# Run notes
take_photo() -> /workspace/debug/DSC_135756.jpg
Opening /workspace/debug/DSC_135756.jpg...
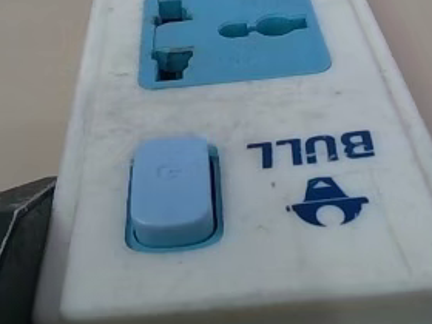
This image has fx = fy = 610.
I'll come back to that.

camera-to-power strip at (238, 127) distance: 3.5 inches
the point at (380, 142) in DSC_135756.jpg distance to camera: 3.3 inches
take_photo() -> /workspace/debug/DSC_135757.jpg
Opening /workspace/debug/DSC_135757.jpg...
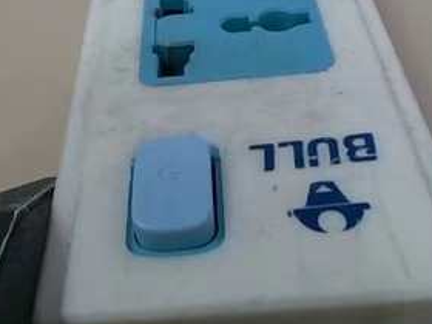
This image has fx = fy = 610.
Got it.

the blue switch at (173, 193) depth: 3.0 inches
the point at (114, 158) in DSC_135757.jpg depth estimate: 3.4 inches
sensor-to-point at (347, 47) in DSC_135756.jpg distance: 4.0 inches
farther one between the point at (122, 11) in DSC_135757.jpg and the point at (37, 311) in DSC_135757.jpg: the point at (122, 11) in DSC_135757.jpg
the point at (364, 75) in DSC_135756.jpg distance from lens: 3.8 inches
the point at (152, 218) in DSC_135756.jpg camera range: 2.9 inches
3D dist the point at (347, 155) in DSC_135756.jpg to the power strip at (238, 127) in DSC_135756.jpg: 0.6 inches
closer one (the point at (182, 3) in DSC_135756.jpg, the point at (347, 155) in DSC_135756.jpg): the point at (347, 155) in DSC_135756.jpg
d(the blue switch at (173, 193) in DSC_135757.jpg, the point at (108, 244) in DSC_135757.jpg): 0.4 inches
